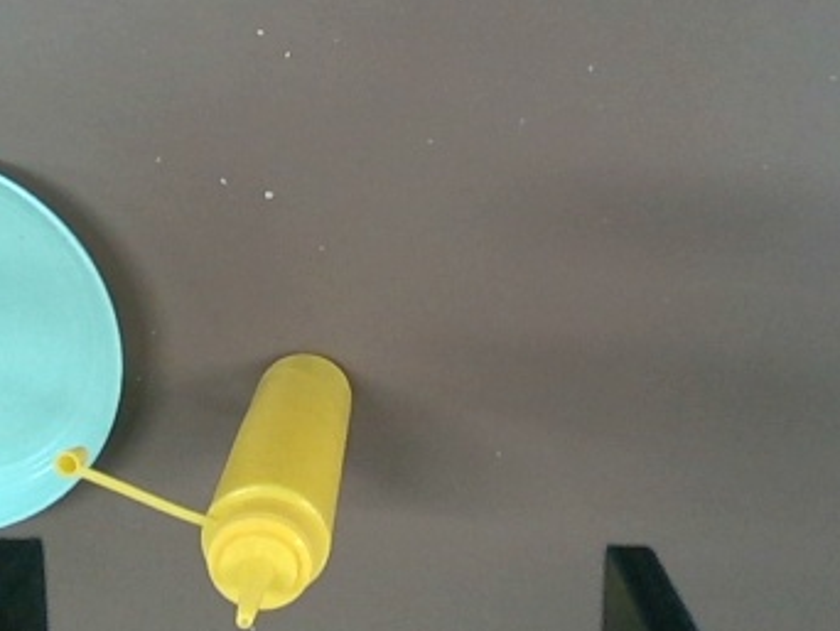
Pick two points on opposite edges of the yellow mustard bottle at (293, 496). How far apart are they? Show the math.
Physical span ≈ 4.5 cm
Endpoints: (225, 471), (335, 512)
Span in pixels = sqrt((335 - 225)^2 + (512 - 471)^2) = 117 px
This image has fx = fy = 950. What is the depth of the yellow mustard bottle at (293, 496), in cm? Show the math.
Distance from the camera = focal length * physical span / span in pixels = 950 * 4.5 / 117 = 36.5 cm
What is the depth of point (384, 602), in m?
0.51
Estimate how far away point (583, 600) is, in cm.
50.5
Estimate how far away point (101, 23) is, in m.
0.44
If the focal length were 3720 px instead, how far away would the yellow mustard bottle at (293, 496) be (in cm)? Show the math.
Distance from the camera = focal length * physical span / span in pixels = 3720 * 4.5 / 117 = 143.1 cm
